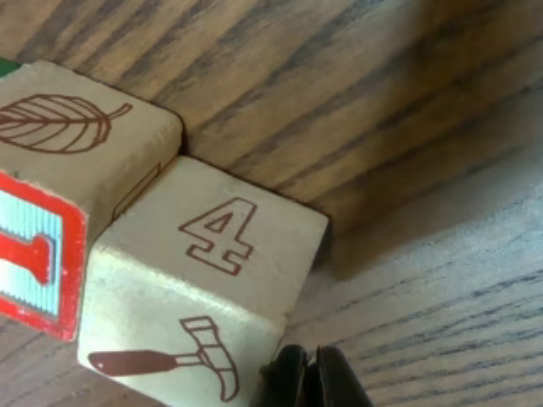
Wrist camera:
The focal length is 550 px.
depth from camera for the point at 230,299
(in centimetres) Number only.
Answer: 7.9
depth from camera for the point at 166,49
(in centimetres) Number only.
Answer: 9.3
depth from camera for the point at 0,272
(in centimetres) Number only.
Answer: 8.5
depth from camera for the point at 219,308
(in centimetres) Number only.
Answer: 7.8
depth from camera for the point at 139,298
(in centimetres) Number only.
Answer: 8.1
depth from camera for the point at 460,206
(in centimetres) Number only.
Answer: 9.3
